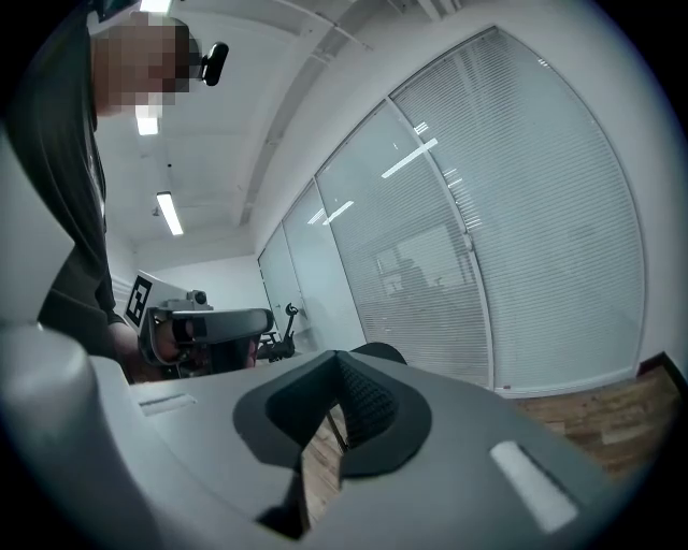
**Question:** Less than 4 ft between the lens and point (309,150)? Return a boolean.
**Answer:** False

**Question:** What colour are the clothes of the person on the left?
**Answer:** Dark grey or black

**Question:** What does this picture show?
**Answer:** A fisheye view of an indoor room with a grey gripper in the foreground, a person in dark clothing on the left, and large glass panels with blinds along the wall.

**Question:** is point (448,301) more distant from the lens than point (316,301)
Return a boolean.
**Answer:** False

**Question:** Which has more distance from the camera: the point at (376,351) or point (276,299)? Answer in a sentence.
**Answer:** Between point (276,299) and the point at (376,351), the object deeper in the scene is point (276,299).

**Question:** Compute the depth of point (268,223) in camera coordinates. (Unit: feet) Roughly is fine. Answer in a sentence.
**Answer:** The estimated depth of point (268,223) from the camera is 10 ft.

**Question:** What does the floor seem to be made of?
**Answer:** It seems to be made of wood or wood-look planks.

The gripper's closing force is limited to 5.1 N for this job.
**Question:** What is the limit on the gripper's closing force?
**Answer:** The closing force is limited to 5.1 N.

